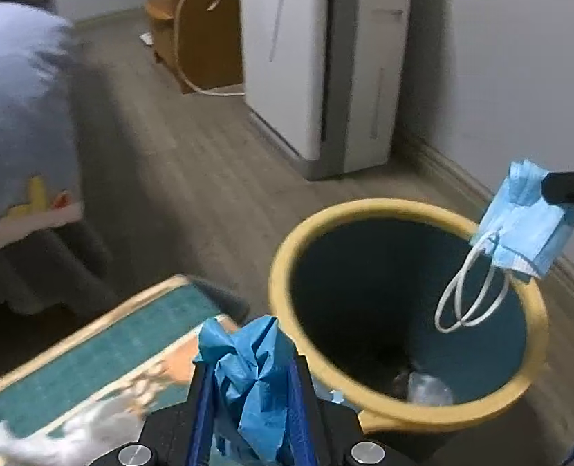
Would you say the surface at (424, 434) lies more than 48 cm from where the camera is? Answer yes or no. No
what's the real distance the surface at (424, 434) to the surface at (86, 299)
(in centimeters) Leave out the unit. 49.4
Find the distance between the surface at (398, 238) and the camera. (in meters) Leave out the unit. 0.471
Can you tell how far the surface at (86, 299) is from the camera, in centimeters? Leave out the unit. 57.0
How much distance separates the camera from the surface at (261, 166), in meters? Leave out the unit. 1.006
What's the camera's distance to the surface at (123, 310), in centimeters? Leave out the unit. 36.5
